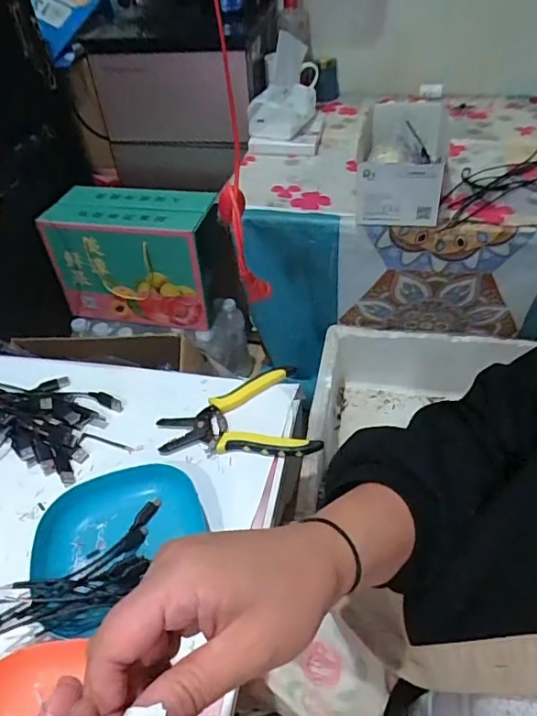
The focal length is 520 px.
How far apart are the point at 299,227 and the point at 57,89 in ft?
1.873

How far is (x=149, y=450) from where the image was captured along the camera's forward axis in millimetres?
527

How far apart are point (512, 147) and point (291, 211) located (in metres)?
0.468

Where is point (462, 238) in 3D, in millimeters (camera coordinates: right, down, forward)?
(292, -180, 776)

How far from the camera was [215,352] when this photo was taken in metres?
1.131

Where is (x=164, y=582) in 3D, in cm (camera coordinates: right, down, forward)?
(-4.3, 9.2, 21.2)

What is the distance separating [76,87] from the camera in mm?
991

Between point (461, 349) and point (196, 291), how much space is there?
519mm

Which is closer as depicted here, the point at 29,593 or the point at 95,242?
the point at 29,593

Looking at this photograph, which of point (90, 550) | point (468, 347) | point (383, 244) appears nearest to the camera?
point (90, 550)

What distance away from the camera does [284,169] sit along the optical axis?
0.956m

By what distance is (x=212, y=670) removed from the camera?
0.684 ft

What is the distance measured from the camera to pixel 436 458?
328 millimetres

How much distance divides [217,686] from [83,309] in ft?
3.353

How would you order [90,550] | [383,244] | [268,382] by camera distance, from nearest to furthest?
[90,550] < [268,382] < [383,244]

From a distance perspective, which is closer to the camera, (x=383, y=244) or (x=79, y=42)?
(x=383, y=244)

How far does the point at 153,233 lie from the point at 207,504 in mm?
629

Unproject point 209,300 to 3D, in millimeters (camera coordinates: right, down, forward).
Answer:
(-133, -129, 1158)

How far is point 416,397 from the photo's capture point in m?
1.023

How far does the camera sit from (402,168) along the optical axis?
28.46 inches

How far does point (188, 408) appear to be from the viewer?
56.5cm

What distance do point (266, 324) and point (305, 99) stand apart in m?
0.486

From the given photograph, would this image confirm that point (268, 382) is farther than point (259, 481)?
Yes
